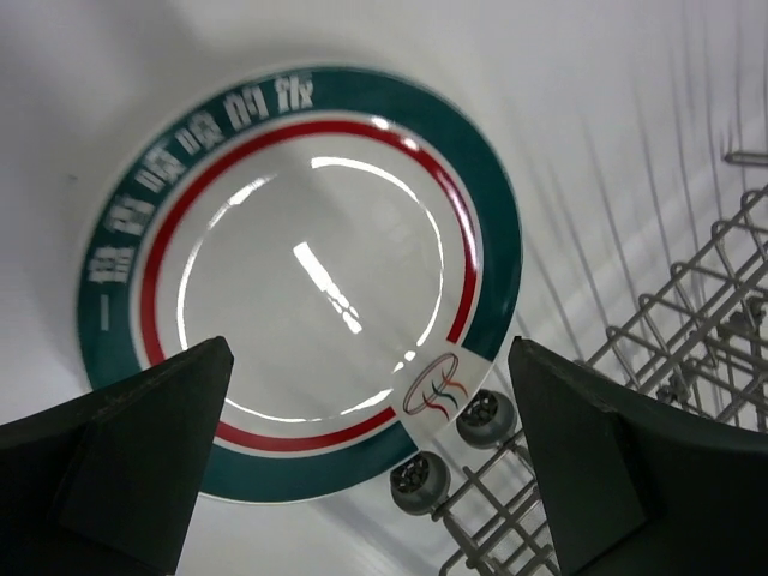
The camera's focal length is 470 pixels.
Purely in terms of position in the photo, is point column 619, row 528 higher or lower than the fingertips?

Point column 619, row 528 is lower in the photo.

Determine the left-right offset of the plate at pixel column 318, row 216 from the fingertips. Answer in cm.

Taken left-right from the claw, the plate is located 2.3 centimetres left.

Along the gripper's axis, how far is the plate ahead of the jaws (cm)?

Only counting the approach direction, the plate is forward of the fingertip plane by 7.1 centimetres.

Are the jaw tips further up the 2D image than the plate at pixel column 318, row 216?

No.

